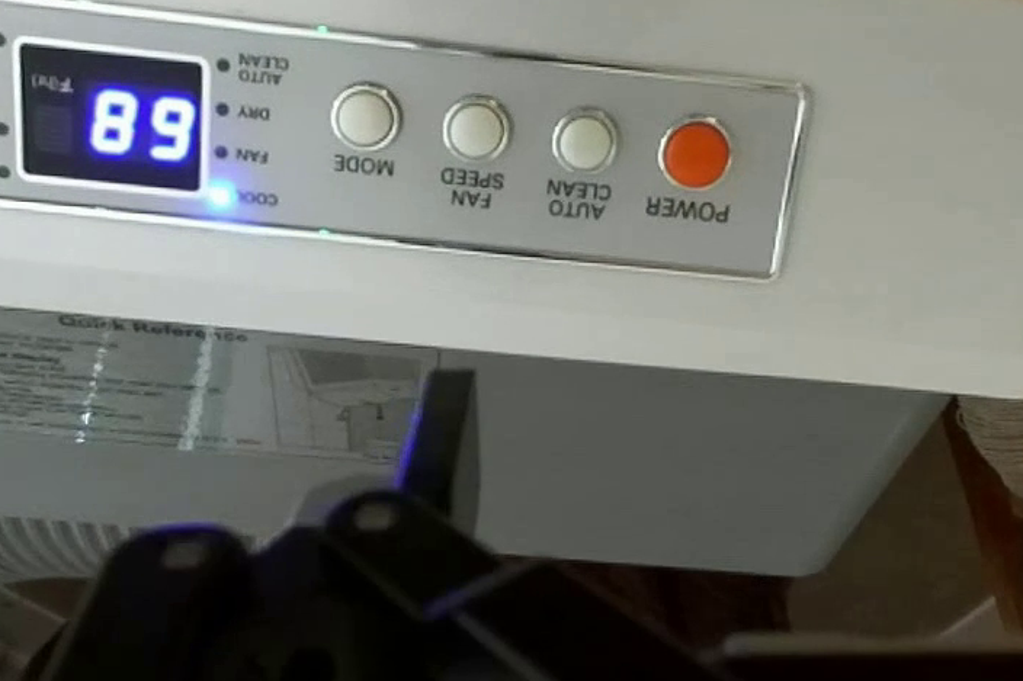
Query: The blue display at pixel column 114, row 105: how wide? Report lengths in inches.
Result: 1.6in.
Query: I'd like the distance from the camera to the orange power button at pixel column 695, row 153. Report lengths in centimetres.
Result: 25.2cm.
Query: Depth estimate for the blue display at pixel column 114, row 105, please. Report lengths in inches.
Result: 9.5in.
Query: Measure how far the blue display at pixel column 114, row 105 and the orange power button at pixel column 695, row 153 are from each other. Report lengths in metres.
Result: 0.134m.
